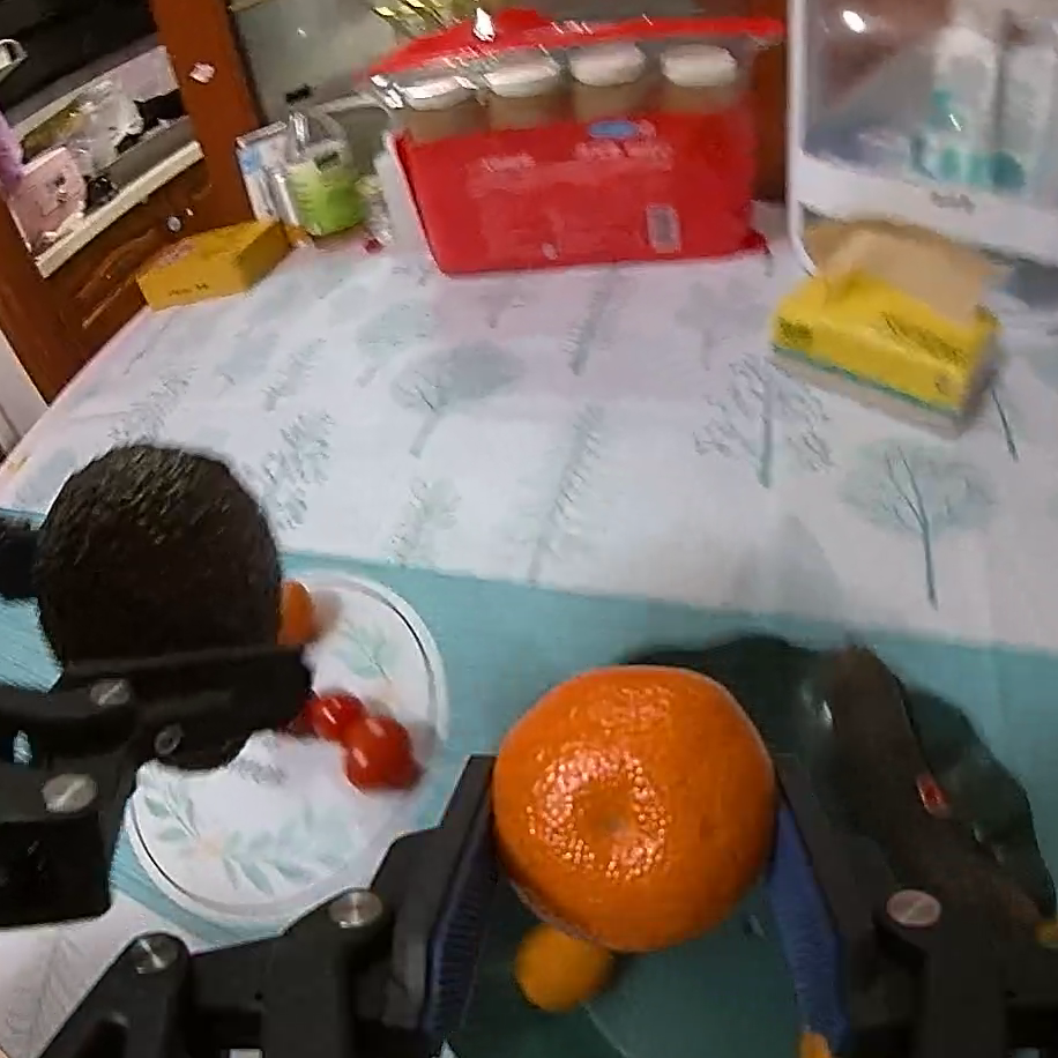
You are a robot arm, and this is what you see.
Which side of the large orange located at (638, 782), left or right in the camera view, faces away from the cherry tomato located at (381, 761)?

right

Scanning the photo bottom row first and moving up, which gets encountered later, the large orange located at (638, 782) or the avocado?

the avocado

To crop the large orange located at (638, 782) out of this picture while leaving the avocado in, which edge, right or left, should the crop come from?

right

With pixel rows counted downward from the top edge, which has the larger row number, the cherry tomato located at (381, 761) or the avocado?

the cherry tomato

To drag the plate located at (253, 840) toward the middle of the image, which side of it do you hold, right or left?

right

